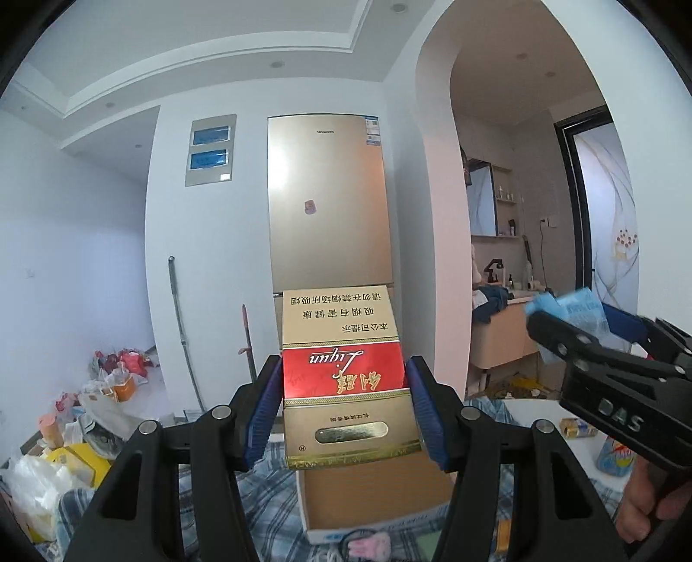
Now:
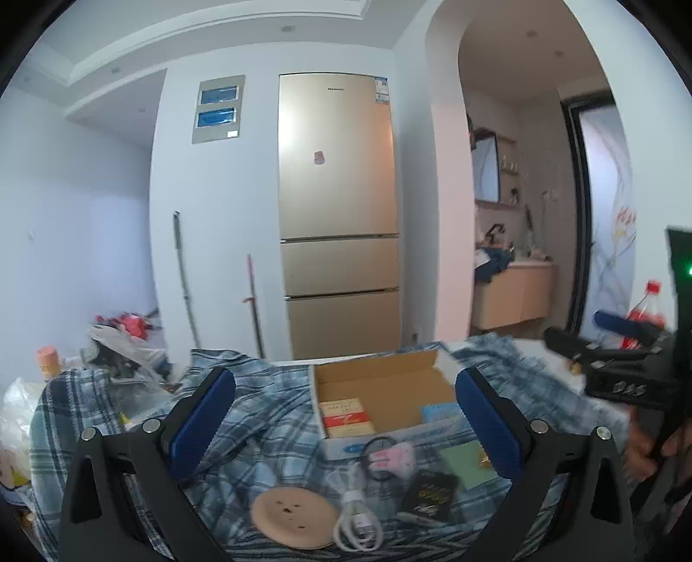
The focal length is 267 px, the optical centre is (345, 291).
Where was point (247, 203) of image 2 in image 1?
[241, 249]
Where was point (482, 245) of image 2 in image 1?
[480, 285]
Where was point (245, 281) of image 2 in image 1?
[240, 331]
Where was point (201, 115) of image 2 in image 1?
[194, 156]
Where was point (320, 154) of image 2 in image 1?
[311, 203]
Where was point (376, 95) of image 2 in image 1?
[367, 136]
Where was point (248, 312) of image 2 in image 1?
[245, 363]
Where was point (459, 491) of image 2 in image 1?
out of view
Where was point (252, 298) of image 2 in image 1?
[248, 349]
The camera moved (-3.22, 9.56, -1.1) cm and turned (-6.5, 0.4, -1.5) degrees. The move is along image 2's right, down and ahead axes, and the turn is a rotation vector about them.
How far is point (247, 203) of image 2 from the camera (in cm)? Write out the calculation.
Match in image 1: (241, 249)
Lens distortion: too large to triangulate
Depth by eye ≈ 146.9 cm
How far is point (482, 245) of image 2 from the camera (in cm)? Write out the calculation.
Match in image 1: (480, 285)
Lens distortion: too large to triangulate
Depth by eye ≈ 143.3 cm
